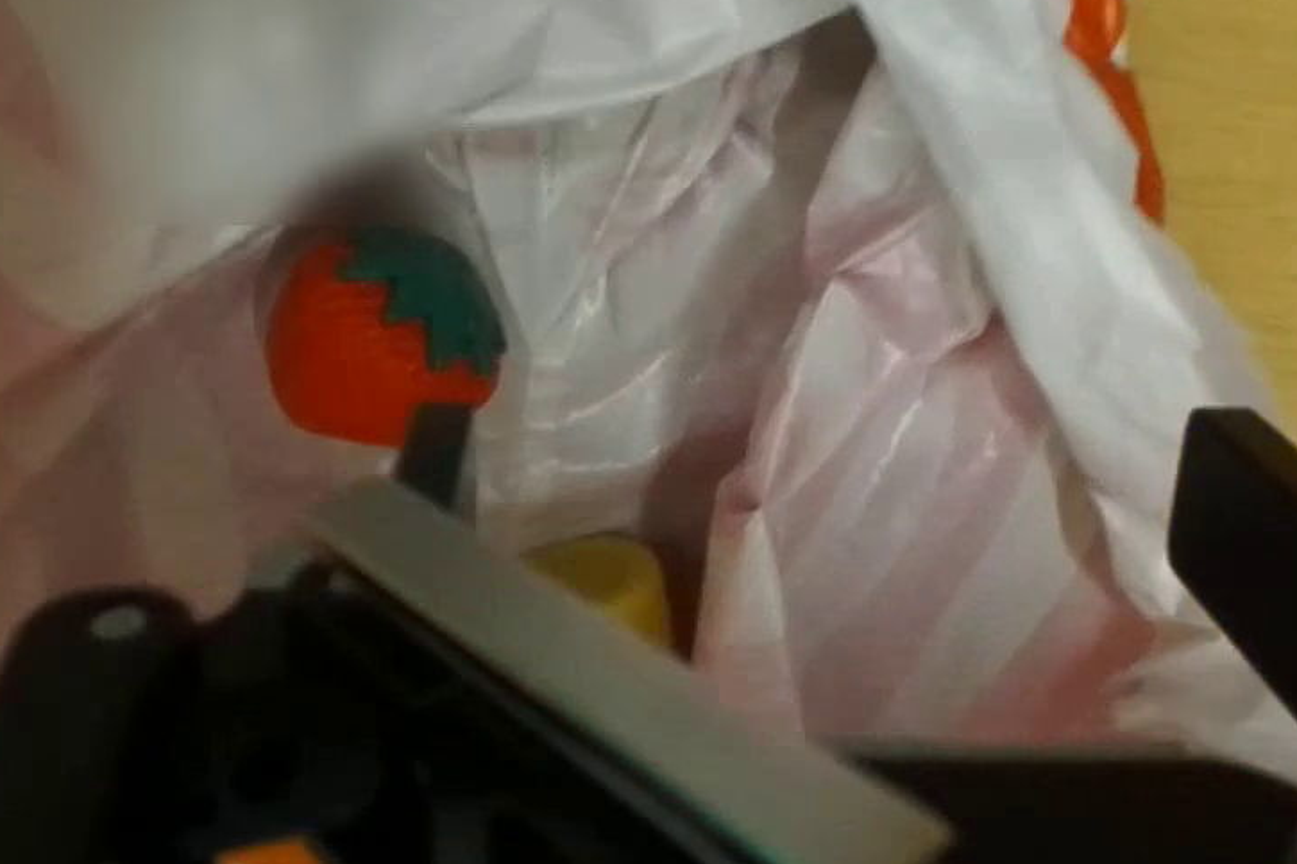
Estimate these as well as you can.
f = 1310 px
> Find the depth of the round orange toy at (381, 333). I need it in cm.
24.6cm
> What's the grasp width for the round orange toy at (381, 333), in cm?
4.4cm
